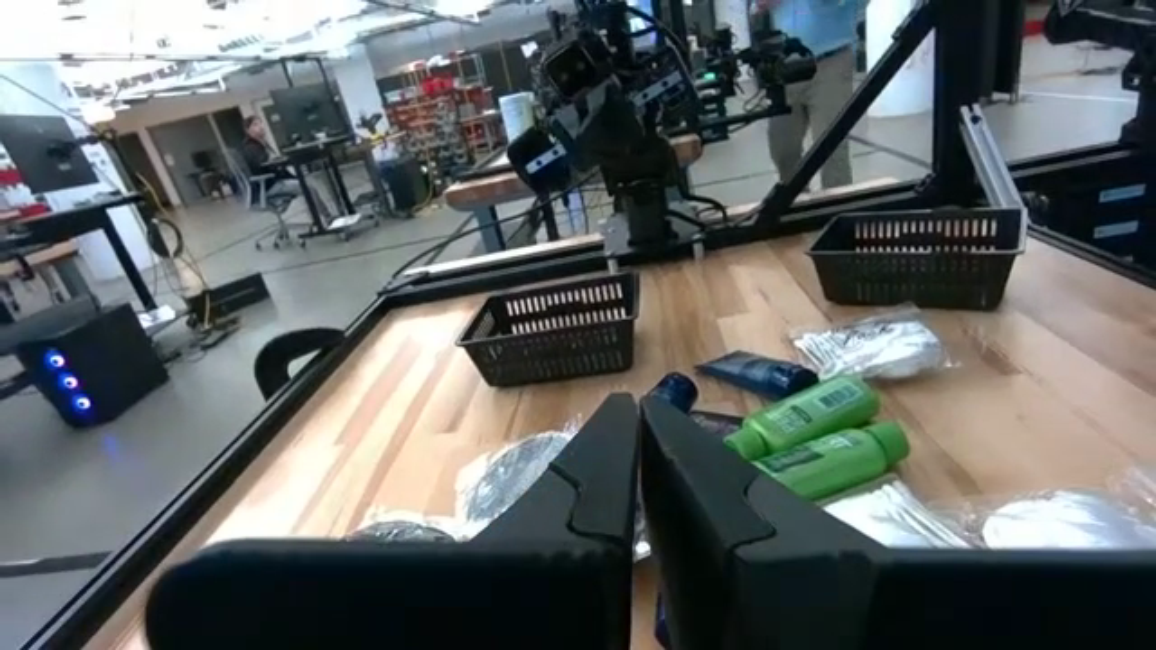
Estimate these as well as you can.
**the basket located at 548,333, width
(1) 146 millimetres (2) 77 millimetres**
1

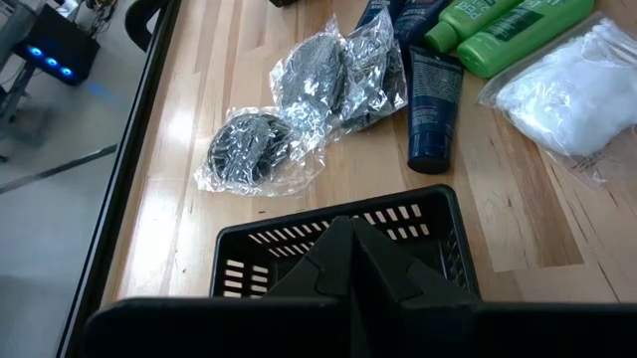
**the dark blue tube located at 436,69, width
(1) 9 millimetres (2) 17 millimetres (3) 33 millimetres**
3

